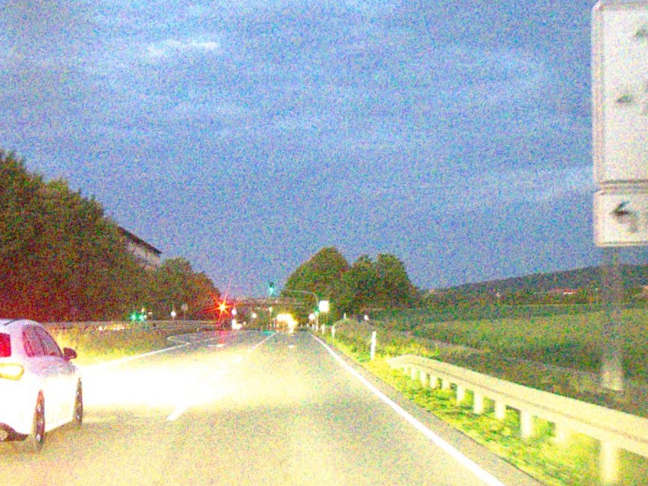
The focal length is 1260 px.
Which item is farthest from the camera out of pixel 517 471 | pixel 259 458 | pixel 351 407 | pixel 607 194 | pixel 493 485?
pixel 351 407

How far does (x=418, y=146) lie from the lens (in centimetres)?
1479

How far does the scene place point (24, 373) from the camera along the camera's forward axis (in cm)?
1275

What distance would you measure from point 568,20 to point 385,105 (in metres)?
2.28

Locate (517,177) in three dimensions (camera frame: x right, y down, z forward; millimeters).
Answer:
(2248, -717, 14777)

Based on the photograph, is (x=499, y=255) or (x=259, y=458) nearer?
(x=259, y=458)

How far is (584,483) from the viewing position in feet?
40.0

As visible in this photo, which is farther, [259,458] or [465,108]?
[465,108]

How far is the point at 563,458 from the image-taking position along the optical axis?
13920mm

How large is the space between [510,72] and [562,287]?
97.1 inches

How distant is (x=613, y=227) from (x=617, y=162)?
71 cm

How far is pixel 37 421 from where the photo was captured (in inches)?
529

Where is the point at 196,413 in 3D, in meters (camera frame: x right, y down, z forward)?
(-1.96, 2.50, 19.24)

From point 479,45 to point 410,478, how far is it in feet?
17.3

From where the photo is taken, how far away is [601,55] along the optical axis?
1459 centimetres

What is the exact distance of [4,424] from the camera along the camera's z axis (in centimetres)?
1210

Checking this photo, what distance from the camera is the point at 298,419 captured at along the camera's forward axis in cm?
1857

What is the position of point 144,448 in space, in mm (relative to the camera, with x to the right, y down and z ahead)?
(-2034, 2230, 14226)

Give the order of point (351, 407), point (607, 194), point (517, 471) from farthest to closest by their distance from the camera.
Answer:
point (351, 407) → point (607, 194) → point (517, 471)

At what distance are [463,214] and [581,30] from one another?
7.89 ft

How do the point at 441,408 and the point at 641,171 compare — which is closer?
the point at 641,171

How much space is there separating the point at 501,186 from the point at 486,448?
2.95m

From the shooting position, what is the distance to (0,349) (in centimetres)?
1263
